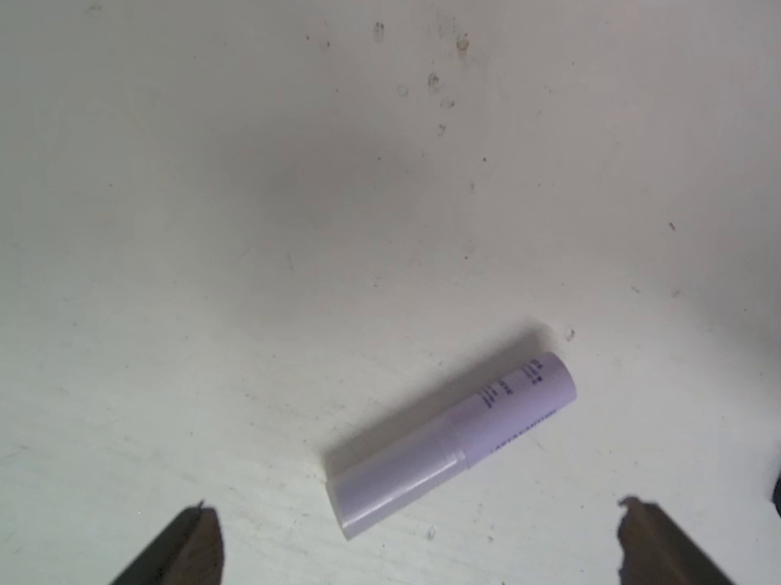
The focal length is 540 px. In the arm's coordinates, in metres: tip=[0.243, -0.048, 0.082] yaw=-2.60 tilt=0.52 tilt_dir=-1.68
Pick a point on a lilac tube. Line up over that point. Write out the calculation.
Lilac tube: pixel (507, 407)
Spot straight below the gripper: (344, 384)
Gap right in the picture: about 0.047 m
Gap up in the picture: about -0.006 m
Picture right, in the arm's axes = (cos(yaw), sin(yaw)) = (cos(-2.60), sin(-2.60)) = (-0.857, -0.516)
Picture up, in the arm's axes = (-sin(yaw), cos(yaw)) = (0.516, -0.857)
Move = gap right * picture right + gap up * picture up = 0.047 * (-0.857, -0.516) + (-0.006) * (0.516, -0.857) = (-0.043, -0.019) m
Goal = tip + move = (0.243, -0.048) + (-0.043, -0.019) = (0.200, -0.067) m
Length of the move = sqrt((-0.043)^2 + (-0.019)^2) = 0.047 m
Lined up to begin with (within 0.02 m)? 0.047 >= 0.02, so no
